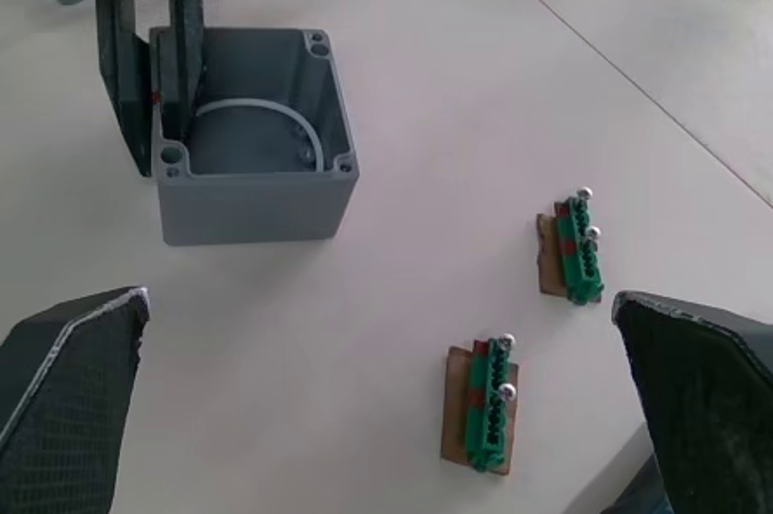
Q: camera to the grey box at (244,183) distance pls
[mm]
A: 233
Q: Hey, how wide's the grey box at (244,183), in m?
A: 0.071
